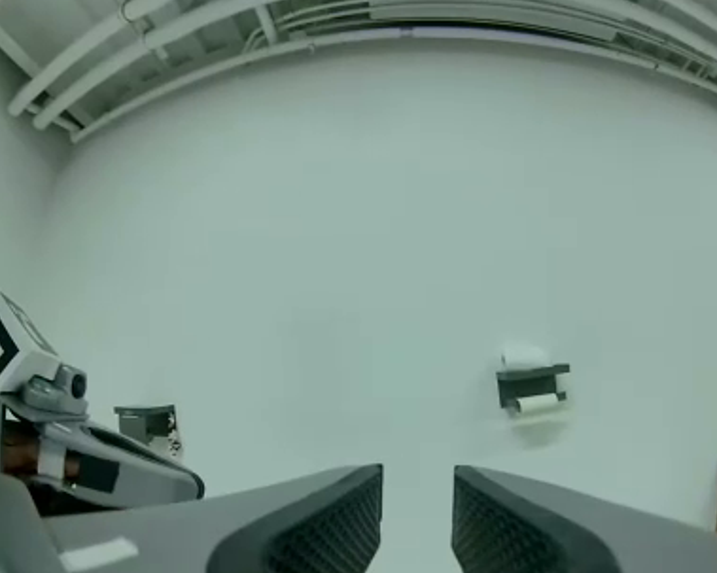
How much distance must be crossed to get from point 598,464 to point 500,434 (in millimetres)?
328

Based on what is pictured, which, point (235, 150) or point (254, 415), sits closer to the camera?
point (254, 415)

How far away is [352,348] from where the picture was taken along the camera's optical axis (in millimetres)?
763

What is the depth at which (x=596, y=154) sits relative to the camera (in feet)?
2.718

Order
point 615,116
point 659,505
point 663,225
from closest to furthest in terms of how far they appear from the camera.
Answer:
point 659,505 → point 663,225 → point 615,116

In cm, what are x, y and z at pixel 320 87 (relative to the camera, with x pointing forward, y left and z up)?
(112.6, 18.4, 83.0)

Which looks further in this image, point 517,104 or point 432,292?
point 517,104

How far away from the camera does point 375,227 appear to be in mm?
863

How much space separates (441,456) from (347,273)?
0.567m

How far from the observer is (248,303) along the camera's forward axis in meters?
0.866

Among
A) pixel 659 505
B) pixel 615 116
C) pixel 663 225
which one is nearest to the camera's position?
pixel 659 505

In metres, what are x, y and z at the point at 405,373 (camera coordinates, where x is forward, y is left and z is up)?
(0.715, -0.120, -0.227)

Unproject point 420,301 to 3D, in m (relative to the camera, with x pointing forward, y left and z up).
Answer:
(0.768, -0.169, -0.040)

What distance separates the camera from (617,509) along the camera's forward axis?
0.042 m

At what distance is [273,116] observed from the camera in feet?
3.653

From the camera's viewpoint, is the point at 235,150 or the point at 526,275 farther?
the point at 235,150

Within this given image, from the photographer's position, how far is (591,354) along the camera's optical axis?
625mm

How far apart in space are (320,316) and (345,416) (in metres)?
0.282

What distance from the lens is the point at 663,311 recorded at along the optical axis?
60.7 cm

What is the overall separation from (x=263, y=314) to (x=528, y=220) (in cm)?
85.1

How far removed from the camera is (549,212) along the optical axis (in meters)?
0.783

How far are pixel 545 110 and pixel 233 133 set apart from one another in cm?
124.9

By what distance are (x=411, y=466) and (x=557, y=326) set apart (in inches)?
22.14
